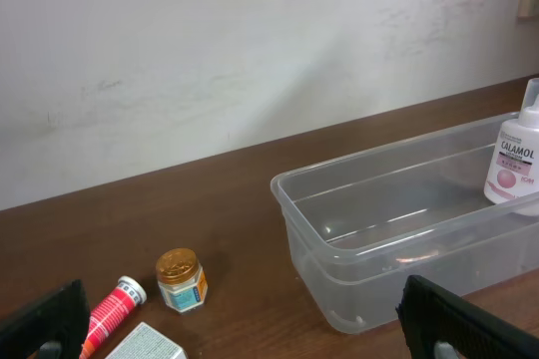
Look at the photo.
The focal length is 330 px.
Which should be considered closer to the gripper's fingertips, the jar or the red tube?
The jar.
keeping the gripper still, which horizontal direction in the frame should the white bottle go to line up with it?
Left.
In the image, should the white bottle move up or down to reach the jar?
Down.
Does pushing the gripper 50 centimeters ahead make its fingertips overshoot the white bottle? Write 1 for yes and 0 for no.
1
